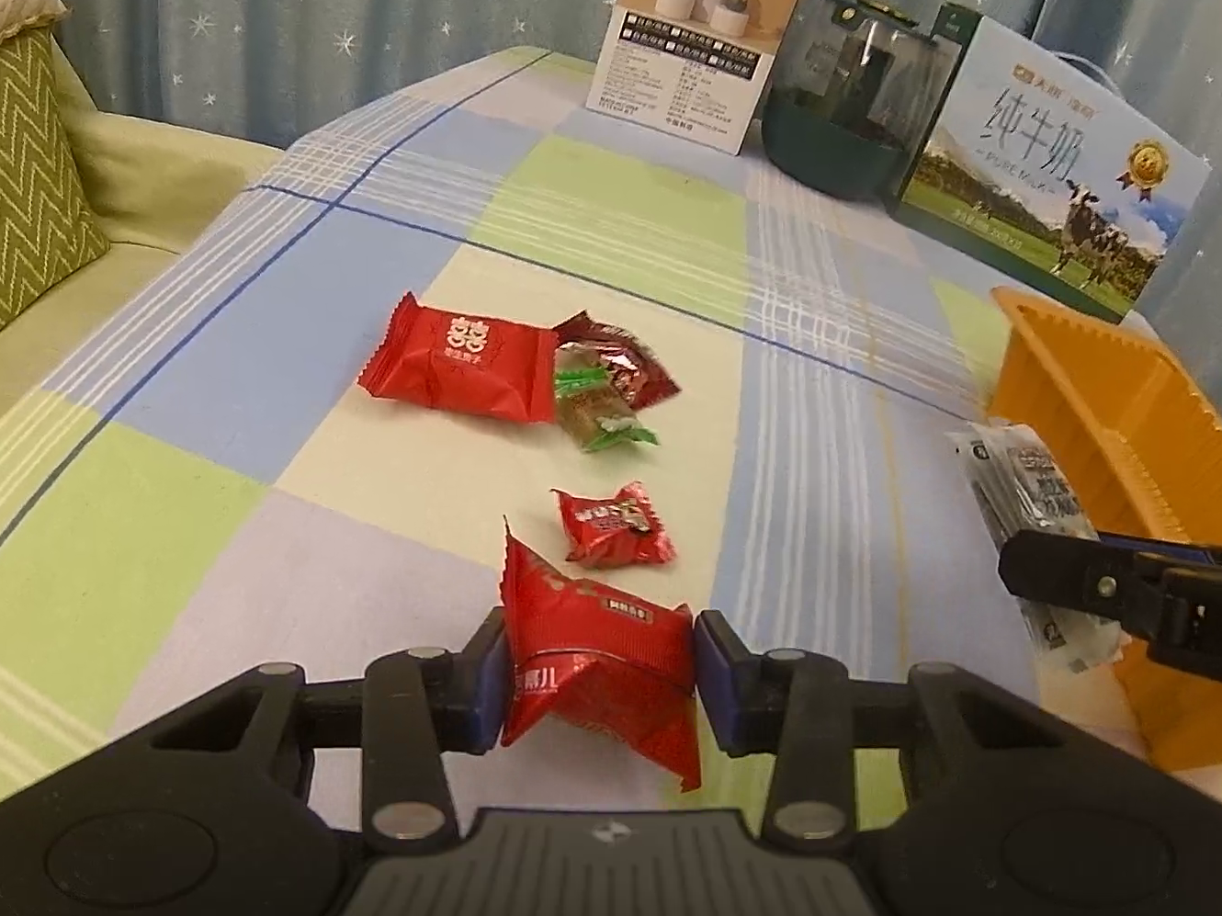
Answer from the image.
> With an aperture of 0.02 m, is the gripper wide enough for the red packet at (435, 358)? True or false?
False
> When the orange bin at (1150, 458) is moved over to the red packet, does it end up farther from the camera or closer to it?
closer
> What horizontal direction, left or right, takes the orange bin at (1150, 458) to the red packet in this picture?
left
